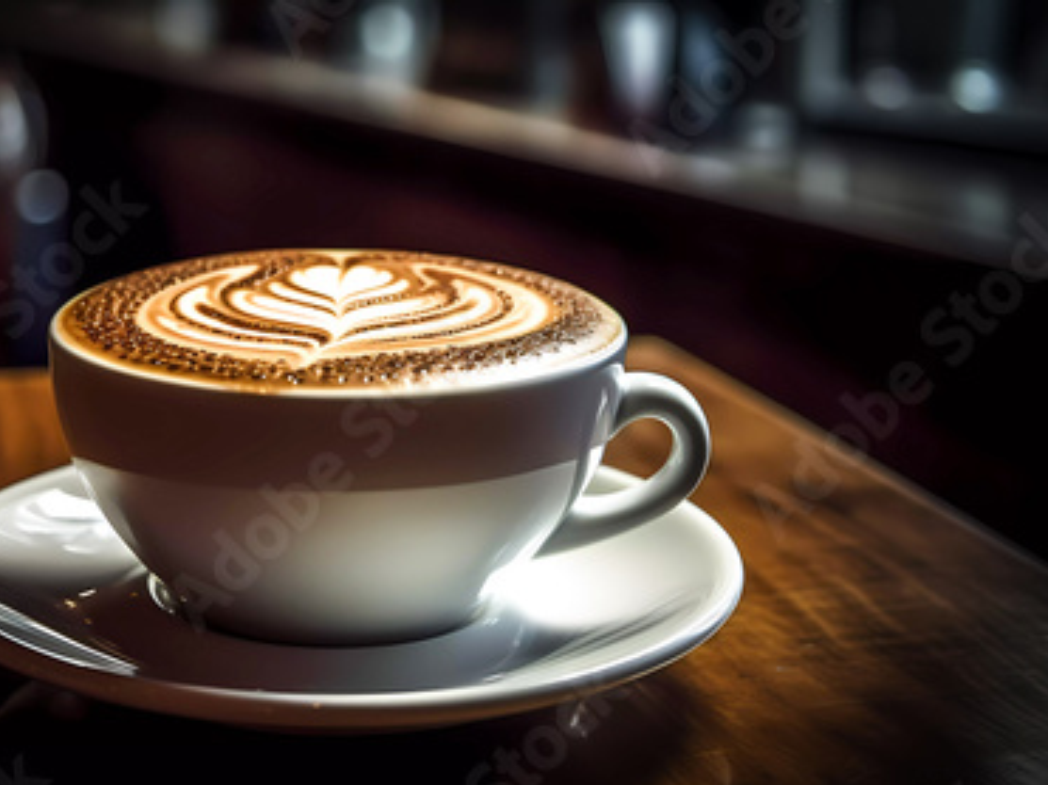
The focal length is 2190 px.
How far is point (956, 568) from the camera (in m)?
0.471
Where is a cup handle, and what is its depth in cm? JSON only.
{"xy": [662, 481], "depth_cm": 43.1}
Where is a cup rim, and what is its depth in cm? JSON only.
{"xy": [348, 391], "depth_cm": 38.9}
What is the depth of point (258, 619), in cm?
41.1
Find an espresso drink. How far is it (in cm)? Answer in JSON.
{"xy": [337, 320], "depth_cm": 43.3}
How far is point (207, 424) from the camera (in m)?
0.395
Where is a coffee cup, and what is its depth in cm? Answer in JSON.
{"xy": [351, 433], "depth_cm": 39.0}
